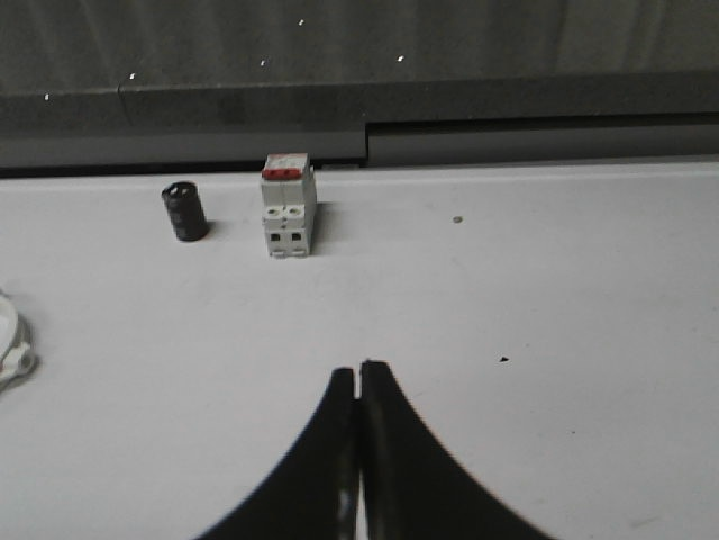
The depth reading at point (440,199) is 526 millimeters.
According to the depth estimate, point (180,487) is 325 millimeters from the camera.
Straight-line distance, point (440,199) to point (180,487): 331 millimeters.
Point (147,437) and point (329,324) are 143 millimeters apart.
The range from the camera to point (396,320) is 414 millimeters.
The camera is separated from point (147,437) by 352 millimeters.
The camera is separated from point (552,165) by 556 millimeters.
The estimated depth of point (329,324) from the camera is 415 millimeters.
